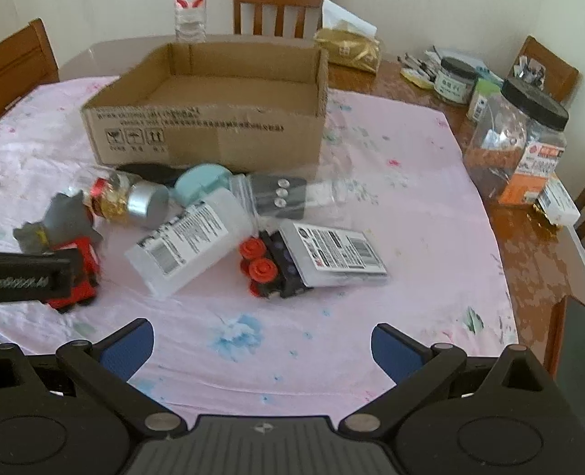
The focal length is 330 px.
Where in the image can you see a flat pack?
(339,257)

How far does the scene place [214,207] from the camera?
22.4cm

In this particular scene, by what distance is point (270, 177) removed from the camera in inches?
13.07

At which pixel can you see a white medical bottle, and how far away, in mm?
(193, 247), 213 mm

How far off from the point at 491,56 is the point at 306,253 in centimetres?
157.8

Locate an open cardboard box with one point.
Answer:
[207, 116]

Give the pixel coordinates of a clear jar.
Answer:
(289, 197)

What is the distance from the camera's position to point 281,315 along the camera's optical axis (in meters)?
0.245

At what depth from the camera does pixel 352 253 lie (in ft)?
0.856

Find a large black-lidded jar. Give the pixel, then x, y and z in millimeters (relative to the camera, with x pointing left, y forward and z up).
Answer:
(521, 143), at (-254, 301, 104)

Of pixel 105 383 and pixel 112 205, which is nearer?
pixel 105 383

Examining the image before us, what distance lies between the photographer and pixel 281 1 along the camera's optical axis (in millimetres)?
1084

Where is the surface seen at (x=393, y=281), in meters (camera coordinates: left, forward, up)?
(-0.085, 0.274, -0.036)

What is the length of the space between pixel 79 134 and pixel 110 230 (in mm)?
203

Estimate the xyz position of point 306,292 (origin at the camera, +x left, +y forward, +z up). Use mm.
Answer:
(-11, 260, -42)

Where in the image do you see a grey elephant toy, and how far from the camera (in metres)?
(57, 225), 0.230 metres

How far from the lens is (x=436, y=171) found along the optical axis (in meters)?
0.387

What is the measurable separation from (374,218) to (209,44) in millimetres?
369

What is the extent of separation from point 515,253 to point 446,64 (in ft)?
1.242

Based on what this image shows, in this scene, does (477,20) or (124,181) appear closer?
(124,181)

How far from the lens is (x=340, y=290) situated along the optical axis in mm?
264

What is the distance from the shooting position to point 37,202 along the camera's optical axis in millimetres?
293

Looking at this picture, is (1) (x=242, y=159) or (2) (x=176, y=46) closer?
(1) (x=242, y=159)
